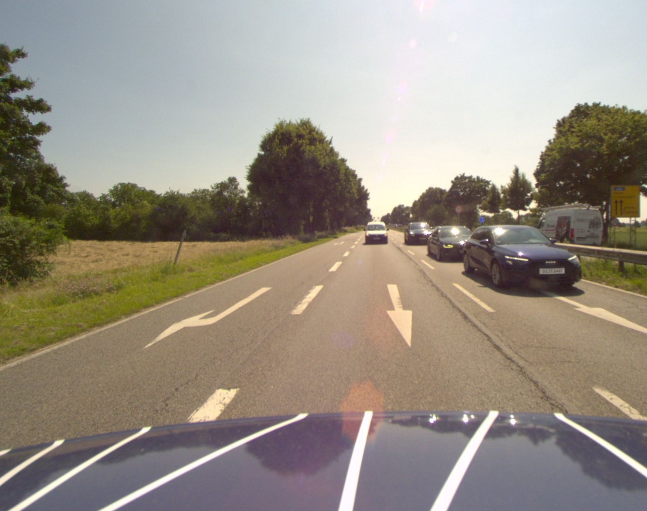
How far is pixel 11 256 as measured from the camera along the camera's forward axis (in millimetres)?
15752

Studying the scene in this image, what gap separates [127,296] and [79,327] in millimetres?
3127

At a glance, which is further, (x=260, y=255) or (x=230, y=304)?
(x=260, y=255)

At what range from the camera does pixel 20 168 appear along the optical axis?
17.5 m

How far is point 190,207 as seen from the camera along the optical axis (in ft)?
208

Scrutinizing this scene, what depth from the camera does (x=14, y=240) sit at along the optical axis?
15791 millimetres

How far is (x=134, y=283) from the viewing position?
11405 millimetres

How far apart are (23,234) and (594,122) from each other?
117 feet

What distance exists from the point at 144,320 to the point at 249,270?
6.58 metres

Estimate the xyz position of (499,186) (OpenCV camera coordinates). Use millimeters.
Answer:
(31479, -12139, 61640)

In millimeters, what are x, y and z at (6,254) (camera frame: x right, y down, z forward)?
(-11922, -125, 15911)

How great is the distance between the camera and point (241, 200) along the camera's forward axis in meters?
69.0

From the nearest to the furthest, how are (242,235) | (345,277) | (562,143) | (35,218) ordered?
(345,277)
(35,218)
(562,143)
(242,235)

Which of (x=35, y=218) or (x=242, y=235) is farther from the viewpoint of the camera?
(x=242, y=235)

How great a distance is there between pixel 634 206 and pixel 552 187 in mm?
12402

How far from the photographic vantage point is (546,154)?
3207 cm

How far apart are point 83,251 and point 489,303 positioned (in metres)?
39.7

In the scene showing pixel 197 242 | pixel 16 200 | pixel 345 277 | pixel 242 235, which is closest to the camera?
pixel 345 277

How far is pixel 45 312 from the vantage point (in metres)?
8.64

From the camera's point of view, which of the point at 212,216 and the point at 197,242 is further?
the point at 212,216

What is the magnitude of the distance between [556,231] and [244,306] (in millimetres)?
21783

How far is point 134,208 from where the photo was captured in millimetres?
63602

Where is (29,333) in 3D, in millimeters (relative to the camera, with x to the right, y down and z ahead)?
(-4547, 1201, 6606)
